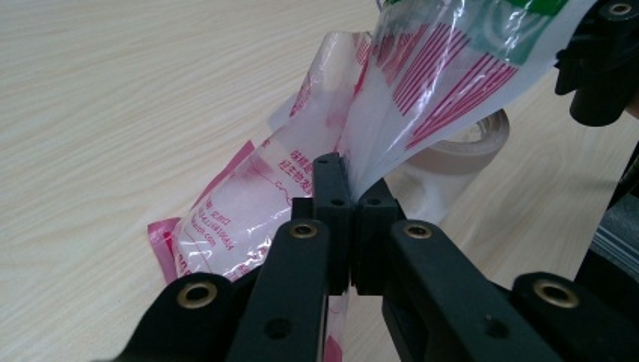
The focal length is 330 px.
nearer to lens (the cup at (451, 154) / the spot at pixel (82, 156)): cup at (451, 154)
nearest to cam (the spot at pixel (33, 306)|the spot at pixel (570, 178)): spot at pixel (33, 306)
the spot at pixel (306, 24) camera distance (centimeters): 41.5
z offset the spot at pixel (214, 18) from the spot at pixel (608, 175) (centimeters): 7.7
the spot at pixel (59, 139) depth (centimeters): 24.4
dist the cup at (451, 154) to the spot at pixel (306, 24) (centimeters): 32.4
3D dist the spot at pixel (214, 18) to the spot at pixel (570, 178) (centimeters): 41.9
